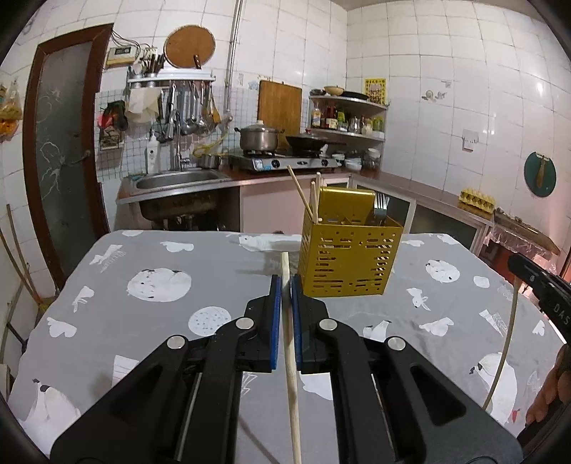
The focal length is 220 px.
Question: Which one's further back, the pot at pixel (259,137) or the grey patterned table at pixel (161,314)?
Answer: The pot

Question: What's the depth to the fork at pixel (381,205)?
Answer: 373 millimetres

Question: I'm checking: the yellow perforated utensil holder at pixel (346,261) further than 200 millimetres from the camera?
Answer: Yep

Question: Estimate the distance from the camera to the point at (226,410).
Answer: 36 millimetres

